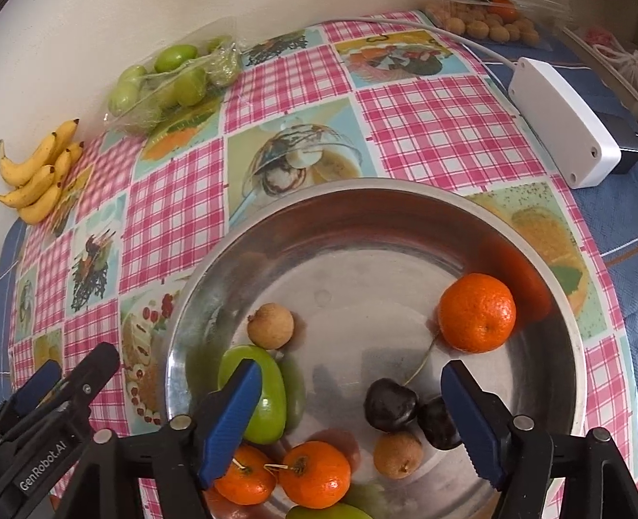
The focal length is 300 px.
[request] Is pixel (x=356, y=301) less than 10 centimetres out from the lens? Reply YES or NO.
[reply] NO
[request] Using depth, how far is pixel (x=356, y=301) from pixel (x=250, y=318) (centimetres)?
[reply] 6.2 centimetres
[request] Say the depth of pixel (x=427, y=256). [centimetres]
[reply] 16.4 centimetres
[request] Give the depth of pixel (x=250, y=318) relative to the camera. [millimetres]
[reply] 160 millimetres
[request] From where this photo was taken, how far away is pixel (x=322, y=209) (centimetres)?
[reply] 16.8 centimetres
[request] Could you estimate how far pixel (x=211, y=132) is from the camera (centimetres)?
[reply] 26.1 centimetres
